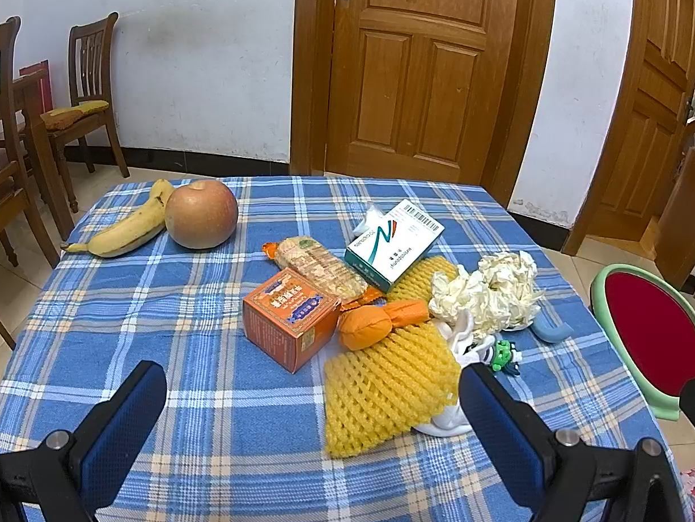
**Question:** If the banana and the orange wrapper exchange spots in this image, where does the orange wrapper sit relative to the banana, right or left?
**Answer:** Left

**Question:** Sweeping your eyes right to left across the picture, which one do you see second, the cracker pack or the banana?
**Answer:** The banana

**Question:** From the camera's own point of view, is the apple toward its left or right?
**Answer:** Left

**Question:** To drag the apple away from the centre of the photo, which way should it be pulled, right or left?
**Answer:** Left

